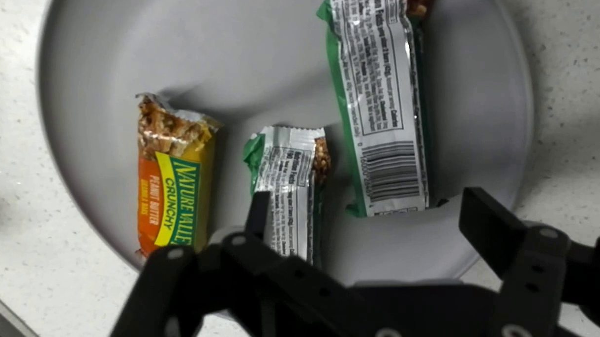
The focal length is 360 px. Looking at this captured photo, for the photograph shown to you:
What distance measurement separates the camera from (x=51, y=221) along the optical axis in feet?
0.87

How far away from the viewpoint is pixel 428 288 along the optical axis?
9.2 centimetres

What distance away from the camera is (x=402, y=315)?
0.09 m

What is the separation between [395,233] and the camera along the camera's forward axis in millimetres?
223

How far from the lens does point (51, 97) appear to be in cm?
20.1

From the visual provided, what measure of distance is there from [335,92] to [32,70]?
179 millimetres

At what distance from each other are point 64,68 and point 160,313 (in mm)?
172

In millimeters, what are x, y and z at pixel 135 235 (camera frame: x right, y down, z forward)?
(-112, 46, 246)

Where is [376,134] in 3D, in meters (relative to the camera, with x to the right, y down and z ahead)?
(0.037, -0.016, 0.174)

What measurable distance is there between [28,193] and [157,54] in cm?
15.5

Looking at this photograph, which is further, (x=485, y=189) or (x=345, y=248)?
(x=345, y=248)

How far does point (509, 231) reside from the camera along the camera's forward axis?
0.12 m

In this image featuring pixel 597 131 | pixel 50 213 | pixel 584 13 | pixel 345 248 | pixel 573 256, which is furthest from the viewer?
pixel 50 213

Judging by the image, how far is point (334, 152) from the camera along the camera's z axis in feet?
0.67

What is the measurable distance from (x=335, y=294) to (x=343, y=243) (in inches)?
6.03

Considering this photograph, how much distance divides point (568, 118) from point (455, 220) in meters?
0.08

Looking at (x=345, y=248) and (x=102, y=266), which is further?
(x=102, y=266)

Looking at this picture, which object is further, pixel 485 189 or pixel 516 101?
pixel 485 189

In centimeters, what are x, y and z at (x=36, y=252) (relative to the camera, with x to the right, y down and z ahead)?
(-20.8, 6.6, 28.4)

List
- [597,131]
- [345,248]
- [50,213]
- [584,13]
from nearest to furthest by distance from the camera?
1. [584,13]
2. [597,131]
3. [345,248]
4. [50,213]

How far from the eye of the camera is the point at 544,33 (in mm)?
166

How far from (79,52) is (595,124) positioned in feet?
0.89

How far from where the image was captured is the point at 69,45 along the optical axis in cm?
18.9
